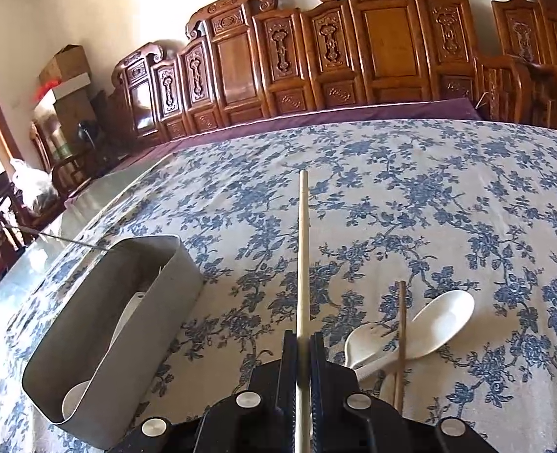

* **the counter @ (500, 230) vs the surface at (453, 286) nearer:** the surface at (453, 286)
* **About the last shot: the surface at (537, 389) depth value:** 0.115 metres
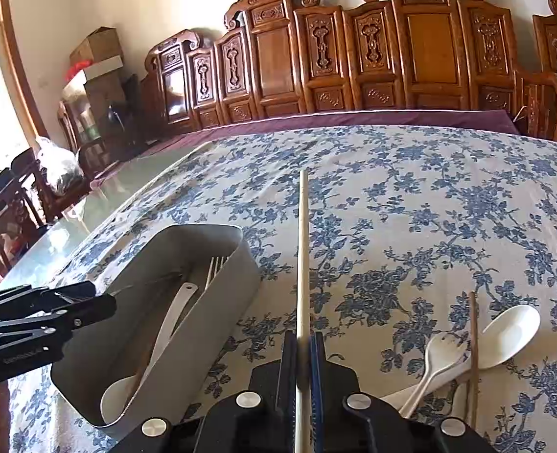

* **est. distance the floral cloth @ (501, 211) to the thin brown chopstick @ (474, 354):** 0.203 metres
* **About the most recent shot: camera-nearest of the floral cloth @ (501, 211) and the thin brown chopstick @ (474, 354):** the thin brown chopstick
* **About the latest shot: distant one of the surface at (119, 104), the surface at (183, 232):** the surface at (119, 104)
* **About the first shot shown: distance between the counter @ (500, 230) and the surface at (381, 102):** 1.024 metres
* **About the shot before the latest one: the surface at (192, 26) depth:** 1.282 metres
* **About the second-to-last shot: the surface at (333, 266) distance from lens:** 0.268 metres
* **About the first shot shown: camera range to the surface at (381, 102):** 1.106 metres
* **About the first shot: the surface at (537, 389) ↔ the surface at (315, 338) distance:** 0.160 metres
